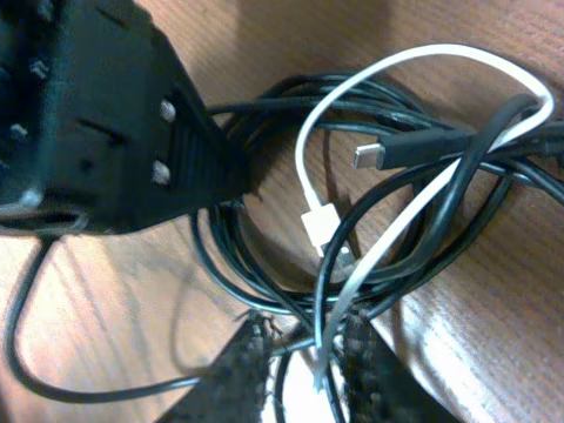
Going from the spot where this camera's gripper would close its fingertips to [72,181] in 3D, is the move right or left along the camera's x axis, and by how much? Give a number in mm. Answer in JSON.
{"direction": "left", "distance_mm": 49}

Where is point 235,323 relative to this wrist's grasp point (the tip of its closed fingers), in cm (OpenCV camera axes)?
(-2.5, 1.8, 8.5)

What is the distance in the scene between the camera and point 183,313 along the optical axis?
0.197m

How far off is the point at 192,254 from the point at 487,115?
147mm

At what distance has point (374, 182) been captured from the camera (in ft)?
0.498

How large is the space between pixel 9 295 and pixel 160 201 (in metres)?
0.238

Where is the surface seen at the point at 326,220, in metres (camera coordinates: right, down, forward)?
(0.018, 0.004, 0.155)

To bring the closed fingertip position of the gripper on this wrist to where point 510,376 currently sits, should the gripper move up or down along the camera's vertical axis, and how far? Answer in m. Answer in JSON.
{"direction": "down", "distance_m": 0.020}

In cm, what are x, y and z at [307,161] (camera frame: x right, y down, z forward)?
(1.1, -2.2, 16.8)

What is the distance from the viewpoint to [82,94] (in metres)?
0.087

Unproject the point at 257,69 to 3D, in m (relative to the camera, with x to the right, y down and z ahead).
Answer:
(-0.012, -0.070, 0.188)

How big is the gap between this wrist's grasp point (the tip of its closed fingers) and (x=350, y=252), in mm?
64

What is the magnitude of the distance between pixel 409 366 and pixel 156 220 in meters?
0.103

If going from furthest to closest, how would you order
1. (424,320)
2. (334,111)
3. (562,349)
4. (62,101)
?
(334,111) → (424,320) → (562,349) → (62,101)

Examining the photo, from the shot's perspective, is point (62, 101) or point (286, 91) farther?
point (286, 91)

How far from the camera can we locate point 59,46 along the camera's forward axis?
84 millimetres

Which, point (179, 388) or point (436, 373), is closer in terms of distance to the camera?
point (436, 373)

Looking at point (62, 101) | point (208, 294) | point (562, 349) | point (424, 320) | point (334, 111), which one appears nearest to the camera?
point (62, 101)

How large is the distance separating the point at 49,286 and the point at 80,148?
0.214 m

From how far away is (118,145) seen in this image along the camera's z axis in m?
0.098

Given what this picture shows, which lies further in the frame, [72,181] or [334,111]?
[334,111]

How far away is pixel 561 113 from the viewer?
0.121 metres

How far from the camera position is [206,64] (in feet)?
0.676

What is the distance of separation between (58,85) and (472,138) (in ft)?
0.336

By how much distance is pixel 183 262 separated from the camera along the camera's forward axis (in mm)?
200

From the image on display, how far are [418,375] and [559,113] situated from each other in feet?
0.337

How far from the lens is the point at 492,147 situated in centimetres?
10.9
